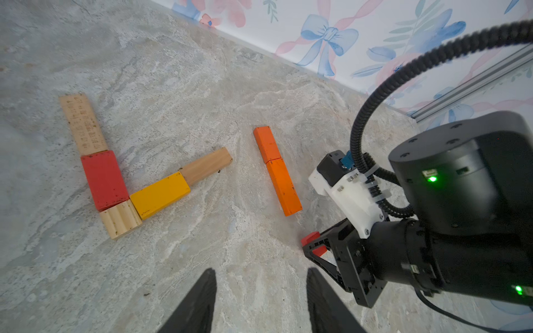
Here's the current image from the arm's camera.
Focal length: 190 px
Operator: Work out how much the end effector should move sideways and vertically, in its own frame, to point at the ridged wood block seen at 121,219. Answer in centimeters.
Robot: left by 15 centimeters, down by 5 centimeters
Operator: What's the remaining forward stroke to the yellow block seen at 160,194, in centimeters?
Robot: 12 centimeters
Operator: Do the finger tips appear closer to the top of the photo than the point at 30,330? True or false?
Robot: true
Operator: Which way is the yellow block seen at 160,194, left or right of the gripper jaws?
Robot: left
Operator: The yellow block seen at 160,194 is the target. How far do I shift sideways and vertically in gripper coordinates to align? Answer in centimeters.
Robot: left by 12 centimeters, down by 4 centimeters
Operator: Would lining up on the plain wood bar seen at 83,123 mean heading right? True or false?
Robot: false
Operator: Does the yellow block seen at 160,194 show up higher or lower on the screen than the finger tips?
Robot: higher
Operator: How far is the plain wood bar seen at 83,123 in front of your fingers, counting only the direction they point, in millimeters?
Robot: 152 millimeters
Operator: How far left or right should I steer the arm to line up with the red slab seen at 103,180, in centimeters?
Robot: left by 17 centimeters
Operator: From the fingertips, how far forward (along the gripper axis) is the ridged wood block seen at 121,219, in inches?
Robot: 4 inches
